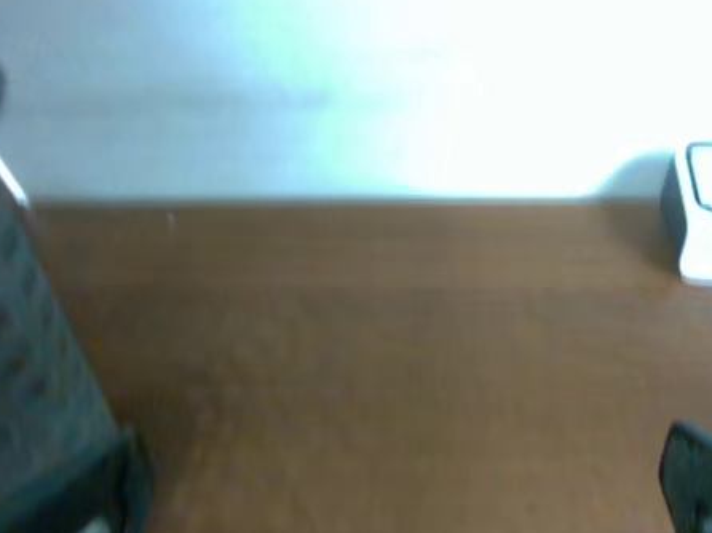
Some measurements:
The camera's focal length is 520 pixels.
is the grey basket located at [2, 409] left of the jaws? Yes.
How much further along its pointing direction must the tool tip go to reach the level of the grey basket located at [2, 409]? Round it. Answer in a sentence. Moving straight along its axis, the tool tip reaches the level of the grey basket located at [2, 409] after 12 cm.
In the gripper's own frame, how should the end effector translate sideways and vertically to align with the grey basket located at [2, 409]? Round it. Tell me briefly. Go 19 cm to the left and 9 cm down.
